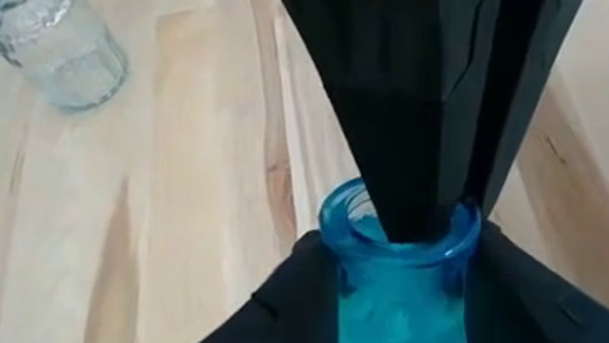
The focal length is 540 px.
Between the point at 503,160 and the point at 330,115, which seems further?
the point at 330,115

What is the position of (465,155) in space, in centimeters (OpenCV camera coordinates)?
(2.8, -0.3, 9.4)

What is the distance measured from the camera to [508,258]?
3.41 inches

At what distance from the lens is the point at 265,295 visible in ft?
0.249

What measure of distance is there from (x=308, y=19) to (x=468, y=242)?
0.157ft

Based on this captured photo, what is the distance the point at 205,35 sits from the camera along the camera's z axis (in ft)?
1.289

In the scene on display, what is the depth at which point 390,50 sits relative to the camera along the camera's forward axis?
85mm

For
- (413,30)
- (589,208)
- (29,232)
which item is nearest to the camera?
(413,30)

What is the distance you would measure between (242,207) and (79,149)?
12.4 cm

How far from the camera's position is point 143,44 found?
40.0 centimetres

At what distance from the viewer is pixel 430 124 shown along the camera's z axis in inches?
3.35

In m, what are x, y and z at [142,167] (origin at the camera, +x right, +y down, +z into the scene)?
(-0.102, -0.003, 0.350)

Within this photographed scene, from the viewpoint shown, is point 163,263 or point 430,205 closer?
point 430,205

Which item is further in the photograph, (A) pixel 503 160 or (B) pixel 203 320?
(B) pixel 203 320

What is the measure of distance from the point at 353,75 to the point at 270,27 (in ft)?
1.005

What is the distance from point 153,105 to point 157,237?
9.6 centimetres

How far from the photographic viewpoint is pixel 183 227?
32.5 cm

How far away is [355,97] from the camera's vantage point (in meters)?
0.094

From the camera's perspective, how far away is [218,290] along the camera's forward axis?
304 mm

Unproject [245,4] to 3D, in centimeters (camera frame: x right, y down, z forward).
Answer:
(-4.3, -12.3, 40.0)

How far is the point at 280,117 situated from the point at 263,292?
277 millimetres

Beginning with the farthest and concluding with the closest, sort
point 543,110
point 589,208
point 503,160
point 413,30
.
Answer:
point 543,110 > point 589,208 > point 503,160 > point 413,30

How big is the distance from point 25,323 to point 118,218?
75mm
